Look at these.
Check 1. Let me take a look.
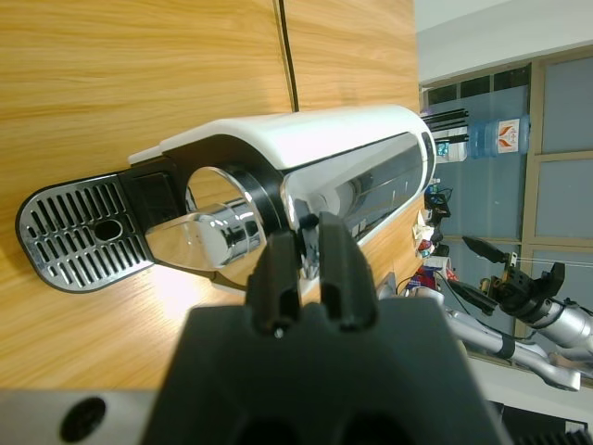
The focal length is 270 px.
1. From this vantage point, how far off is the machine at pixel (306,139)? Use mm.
approx. 129 millimetres
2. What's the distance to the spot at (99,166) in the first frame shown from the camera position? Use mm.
approx. 237 millimetres
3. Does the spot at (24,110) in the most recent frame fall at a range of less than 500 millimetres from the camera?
yes
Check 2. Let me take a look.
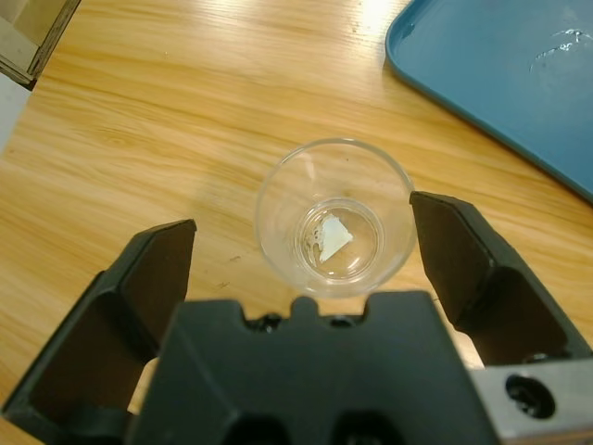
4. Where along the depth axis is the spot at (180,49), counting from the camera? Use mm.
approx. 254 millimetres
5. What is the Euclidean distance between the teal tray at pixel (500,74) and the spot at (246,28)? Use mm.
approx. 212 millimetres
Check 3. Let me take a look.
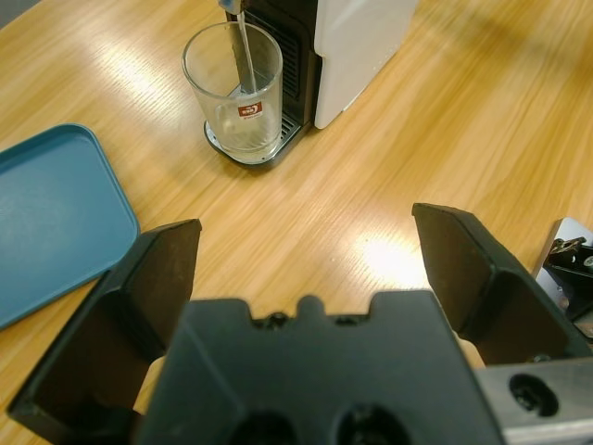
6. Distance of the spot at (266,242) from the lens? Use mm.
approx. 275 millimetres
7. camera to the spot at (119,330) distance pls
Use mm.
approx. 74 millimetres
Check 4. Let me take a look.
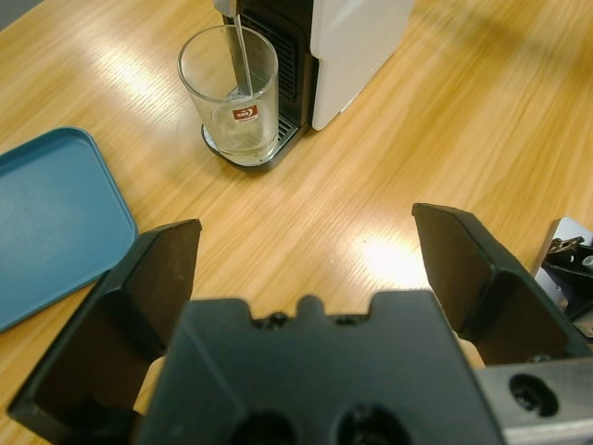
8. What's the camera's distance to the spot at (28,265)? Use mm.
approx. 253 millimetres
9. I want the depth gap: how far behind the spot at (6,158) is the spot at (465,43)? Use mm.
approx. 98 millimetres
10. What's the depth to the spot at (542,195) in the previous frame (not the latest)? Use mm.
approx. 313 millimetres
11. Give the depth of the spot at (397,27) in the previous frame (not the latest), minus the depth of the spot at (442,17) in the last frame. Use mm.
-87 millimetres
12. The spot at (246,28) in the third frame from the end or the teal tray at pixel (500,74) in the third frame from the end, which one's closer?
the teal tray at pixel (500,74) in the third frame from the end
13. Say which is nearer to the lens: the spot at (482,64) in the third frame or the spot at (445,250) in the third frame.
the spot at (445,250) in the third frame
